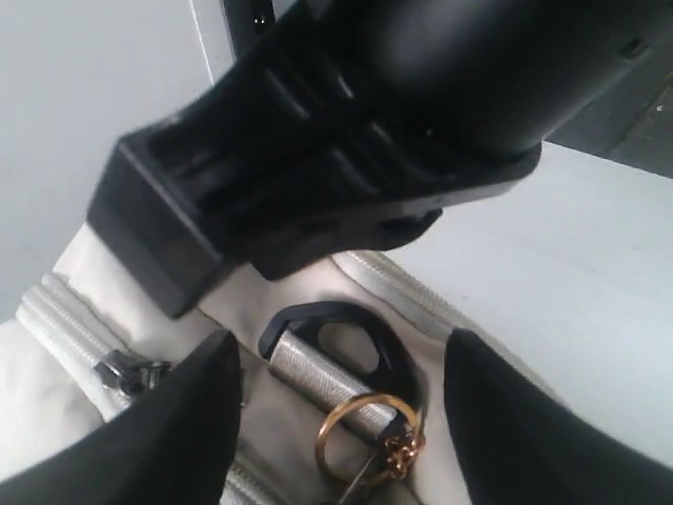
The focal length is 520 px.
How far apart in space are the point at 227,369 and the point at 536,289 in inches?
13.26

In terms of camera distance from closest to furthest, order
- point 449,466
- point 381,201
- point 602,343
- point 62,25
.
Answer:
1. point 381,201
2. point 449,466
3. point 602,343
4. point 62,25

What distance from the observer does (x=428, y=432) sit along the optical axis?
136mm

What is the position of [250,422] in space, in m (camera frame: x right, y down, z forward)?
(-0.022, 0.049, 0.133)

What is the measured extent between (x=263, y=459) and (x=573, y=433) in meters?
0.08

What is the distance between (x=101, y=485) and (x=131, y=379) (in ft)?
0.22

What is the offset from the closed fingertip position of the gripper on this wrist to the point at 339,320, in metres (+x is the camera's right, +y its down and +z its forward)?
(-0.001, -0.006, 0.025)

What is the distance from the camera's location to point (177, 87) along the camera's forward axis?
0.88 m

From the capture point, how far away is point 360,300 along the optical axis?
0.15m

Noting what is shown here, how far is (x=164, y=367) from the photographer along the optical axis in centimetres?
12.9

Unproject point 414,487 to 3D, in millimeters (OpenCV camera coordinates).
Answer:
(21, 67, 136)

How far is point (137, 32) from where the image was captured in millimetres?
792

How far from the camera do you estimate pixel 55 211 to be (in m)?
0.79

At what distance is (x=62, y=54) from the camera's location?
72.4 cm

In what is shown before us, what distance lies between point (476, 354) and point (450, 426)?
2.3 cm

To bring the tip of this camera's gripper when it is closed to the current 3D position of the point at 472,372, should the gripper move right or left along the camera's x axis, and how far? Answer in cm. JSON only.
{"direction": "right", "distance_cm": 2.4}

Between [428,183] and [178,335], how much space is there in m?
0.08

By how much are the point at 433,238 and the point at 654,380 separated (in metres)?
0.19

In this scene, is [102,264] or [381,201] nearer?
[381,201]

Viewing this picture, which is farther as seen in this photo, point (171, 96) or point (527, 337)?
point (171, 96)

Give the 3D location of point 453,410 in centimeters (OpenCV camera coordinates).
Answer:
(2.5, 3.8, 11.0)

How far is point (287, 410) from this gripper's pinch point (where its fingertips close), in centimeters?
2.8

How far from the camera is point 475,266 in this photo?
16.46 inches

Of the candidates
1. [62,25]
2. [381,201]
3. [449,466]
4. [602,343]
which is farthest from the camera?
[62,25]

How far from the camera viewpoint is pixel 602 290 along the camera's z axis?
0.38 metres

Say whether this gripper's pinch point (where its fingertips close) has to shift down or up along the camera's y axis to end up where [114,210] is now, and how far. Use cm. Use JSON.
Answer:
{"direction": "up", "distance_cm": 3.4}

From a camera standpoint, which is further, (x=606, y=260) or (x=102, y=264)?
(x=606, y=260)
